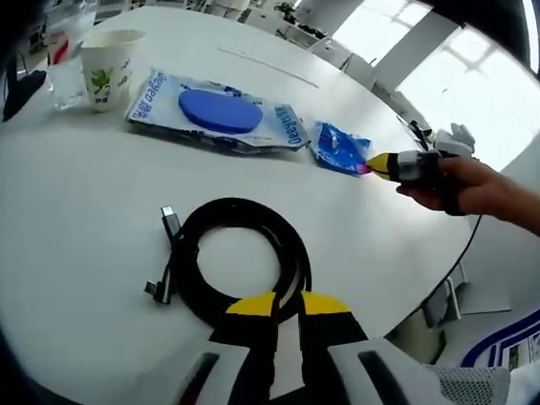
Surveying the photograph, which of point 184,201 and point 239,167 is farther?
point 239,167

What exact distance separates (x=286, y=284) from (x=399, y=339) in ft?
4.16

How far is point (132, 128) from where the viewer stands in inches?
6.31

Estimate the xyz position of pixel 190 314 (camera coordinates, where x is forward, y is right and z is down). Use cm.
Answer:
(11.2, -5.5, 7.4)

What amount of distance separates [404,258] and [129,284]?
1.129 feet

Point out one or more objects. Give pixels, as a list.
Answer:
- coiled black cable [237, 262]

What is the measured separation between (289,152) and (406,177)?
0.593 ft

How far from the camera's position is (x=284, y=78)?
399mm

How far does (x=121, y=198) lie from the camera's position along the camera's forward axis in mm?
128

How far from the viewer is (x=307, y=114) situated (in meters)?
0.34

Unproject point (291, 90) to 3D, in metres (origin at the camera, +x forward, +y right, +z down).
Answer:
(0.378, 0.042, -0.237)

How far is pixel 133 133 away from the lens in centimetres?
15.8

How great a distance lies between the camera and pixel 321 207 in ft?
0.74

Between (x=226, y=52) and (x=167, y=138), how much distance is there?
335mm

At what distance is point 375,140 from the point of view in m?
0.47

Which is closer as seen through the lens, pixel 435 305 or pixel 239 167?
pixel 239 167

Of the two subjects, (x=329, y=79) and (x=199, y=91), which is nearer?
(x=199, y=91)

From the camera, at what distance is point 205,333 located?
0.11 m
